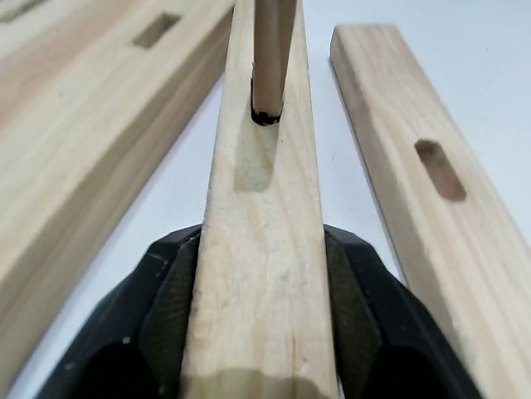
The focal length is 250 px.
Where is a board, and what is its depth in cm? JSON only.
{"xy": [461, 249], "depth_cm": 8.4}
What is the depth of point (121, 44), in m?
0.131
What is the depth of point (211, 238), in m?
0.079
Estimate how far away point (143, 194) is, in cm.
11.5
